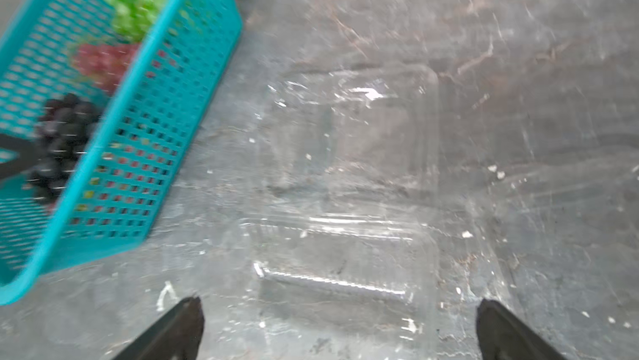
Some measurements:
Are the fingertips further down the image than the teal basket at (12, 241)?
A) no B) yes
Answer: B
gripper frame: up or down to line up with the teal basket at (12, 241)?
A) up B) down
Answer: B
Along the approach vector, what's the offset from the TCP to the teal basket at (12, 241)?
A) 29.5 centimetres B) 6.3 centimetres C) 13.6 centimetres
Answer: C
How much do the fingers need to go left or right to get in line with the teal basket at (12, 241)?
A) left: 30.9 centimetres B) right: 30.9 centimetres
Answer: A
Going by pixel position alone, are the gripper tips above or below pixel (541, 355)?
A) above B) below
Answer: A
